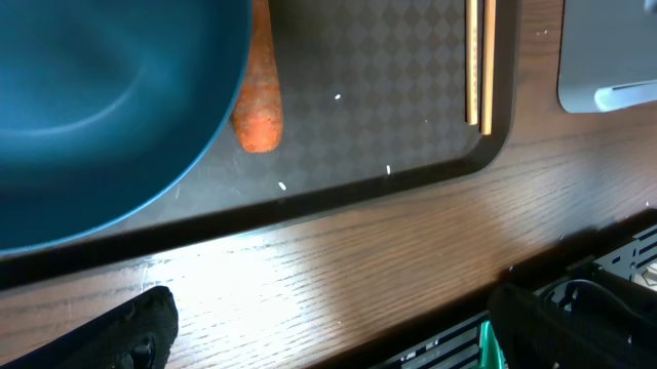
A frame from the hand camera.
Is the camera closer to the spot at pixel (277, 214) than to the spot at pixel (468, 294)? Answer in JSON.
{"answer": true}

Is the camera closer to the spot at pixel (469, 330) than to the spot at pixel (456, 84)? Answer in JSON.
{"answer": false}

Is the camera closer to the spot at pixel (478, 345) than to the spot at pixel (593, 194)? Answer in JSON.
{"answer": true}

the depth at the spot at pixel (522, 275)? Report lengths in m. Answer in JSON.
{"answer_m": 0.359}

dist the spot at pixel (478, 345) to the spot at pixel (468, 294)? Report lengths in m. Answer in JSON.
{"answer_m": 0.052}

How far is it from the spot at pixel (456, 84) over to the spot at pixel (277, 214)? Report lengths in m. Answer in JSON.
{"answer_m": 0.169}

